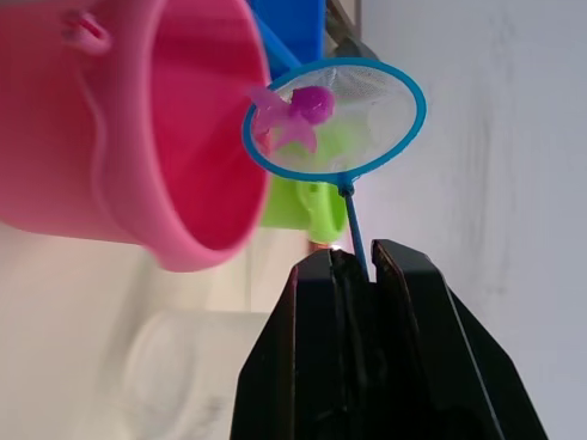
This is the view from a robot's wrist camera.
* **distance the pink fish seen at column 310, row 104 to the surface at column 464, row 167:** 605 mm
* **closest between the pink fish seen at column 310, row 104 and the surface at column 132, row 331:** the pink fish seen at column 310, row 104
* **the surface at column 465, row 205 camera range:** 732 mm
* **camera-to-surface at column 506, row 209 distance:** 713 mm
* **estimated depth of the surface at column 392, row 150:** 189 mm
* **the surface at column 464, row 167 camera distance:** 734 mm
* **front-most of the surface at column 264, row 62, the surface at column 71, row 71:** the surface at column 71, row 71
